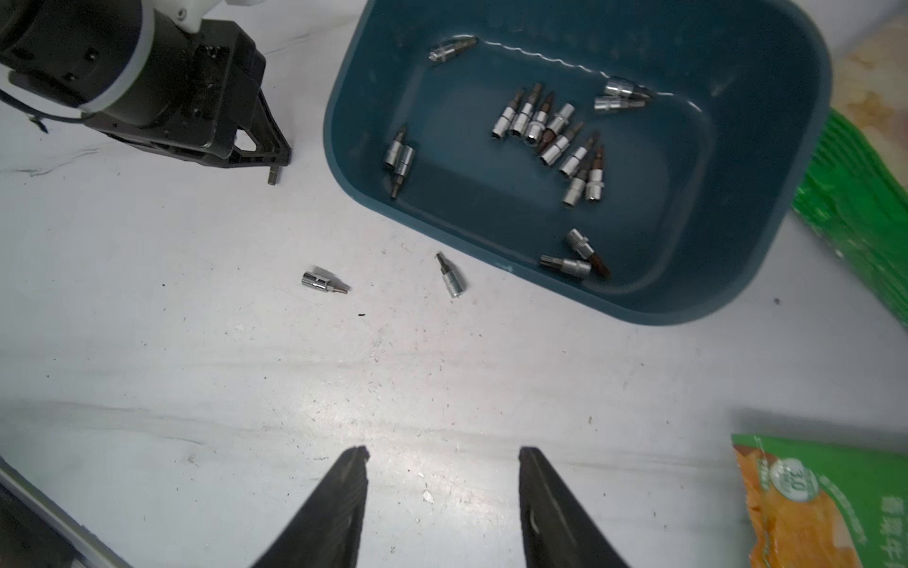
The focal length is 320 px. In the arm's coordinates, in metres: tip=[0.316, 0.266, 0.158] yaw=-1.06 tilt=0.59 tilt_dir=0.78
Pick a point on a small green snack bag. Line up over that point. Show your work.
Small green snack bag: pixel (799, 511)
Going straight down, the gripper lands at: (479, 379)
Offset right in the picture ~ 0.178 m
Offset up in the picture ~ -0.055 m
Picture right, in the arm's axes = (cos(yaw), sin(yaw)) = (cos(-1.06), sin(-1.06)) = (0.489, -0.872)
Picture up, in the arm's axes = (-sin(yaw), cos(yaw)) = (0.872, 0.489)
Move = offset right * picture right + offset up * picture up = 0.178 * (0.489, -0.872) + (-0.055) * (0.872, 0.489) = (0.039, -0.182) m
Target = tip + move = (0.316, 0.266) + (0.039, -0.182) = (0.355, 0.084) m
Distance to move = sqrt(0.039**2 + (-0.182)**2) = 0.186 m
Lined up already (within 0.02 m)? 0.186 >= 0.02, so no
